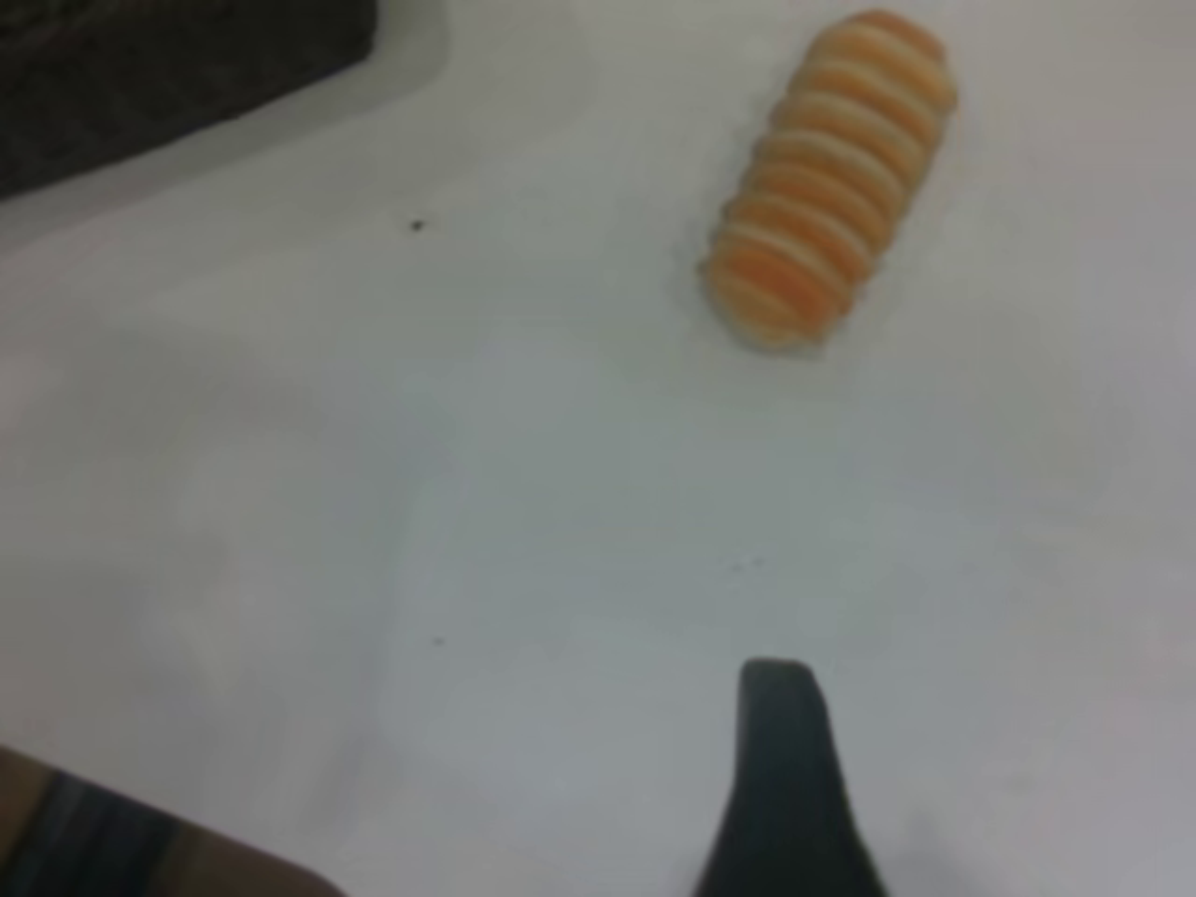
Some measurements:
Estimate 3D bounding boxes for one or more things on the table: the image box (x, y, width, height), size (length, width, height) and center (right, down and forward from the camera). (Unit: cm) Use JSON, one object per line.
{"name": "orange striped bread roll", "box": [703, 11, 254, 338], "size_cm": [14.4, 6.0, 4.3], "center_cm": [9.1, -10.3, 44.9]}

